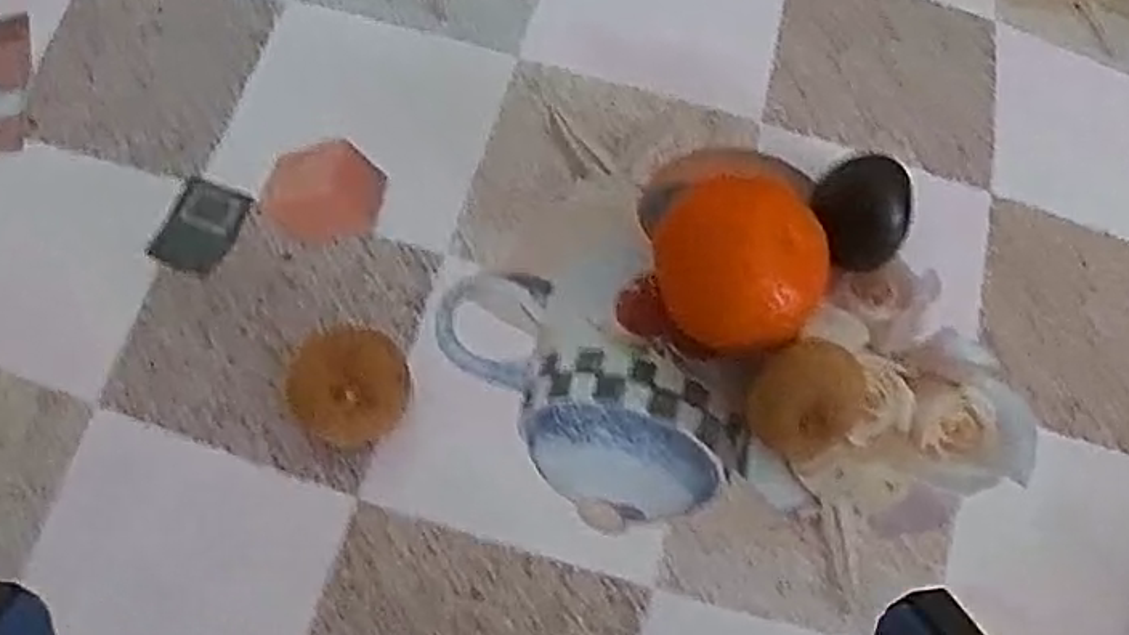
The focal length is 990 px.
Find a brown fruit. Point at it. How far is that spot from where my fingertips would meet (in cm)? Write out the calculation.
Where the fingertips would meet: at (453, 558), depth ≈ 13.1 cm
Brown fruit: at (343, 377), depth ≈ 20.1 cm
Ahead = object depth - fingertip depth = 20.1 - 13.1 = 7.0 cm
Right of the fingertips ≈ -2.2 cm
Down from the fingertips ≈ -1.9 cm
Distance = √(ahead² + right² + down²) = √(7.0² + (-2.2)² + (-1.9)²) = 7.6 cm
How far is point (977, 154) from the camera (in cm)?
24.2
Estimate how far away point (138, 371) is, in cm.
22.6
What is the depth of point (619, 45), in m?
0.259
